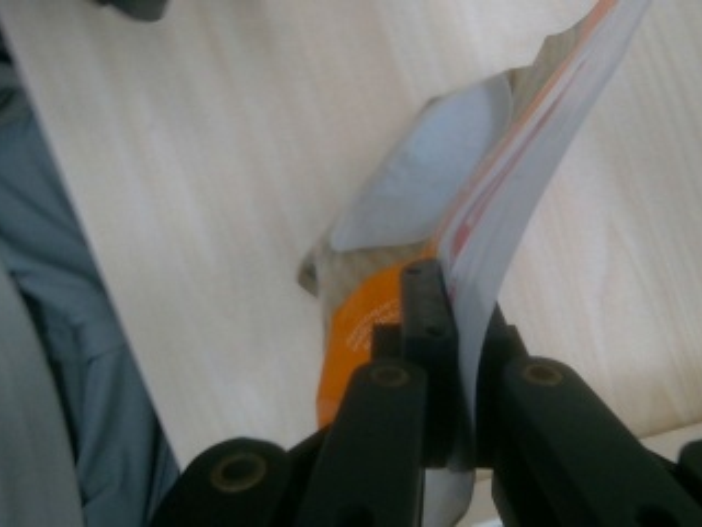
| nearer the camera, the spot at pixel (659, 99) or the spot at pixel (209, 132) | the spot at pixel (659, 99) |
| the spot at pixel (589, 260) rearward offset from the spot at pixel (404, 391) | 0.16 metres |
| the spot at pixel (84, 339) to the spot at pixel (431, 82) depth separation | 0.09 metres |
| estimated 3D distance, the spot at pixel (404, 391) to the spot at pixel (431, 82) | 0.20 metres |
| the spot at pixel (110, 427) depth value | 0.33 metres |
